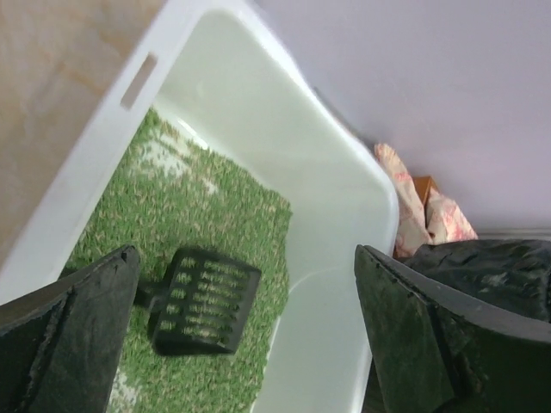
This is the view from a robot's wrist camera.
Range to the surface at (282, 300)? Report lengths in cm. Leave out the unit.
Answer: 43.4
Measure the straight-line distance from the surface at (386, 113) to the surface at (413, 372). Report lengths in cm. Leave out the unit.
Answer: 59.2
How far is the surface at (11, 223) from where the picture was taken? Report lengths in cm. Leave out the unit.
Answer: 26.7
What is the true 3D distance from the surface at (282, 300) to the surface at (418, 369)? Report lengths in cm. Leave out the unit.
Answer: 34.5
Along the optical axis, what's the offset from the surface at (418, 369) to the surface at (315, 275)? Report lengths in cm. Leave out the unit.
Answer: 33.7
Nearer to camera: the surface at (176, 249), or the surface at (386, 113)?
Answer: surface at (176, 249)
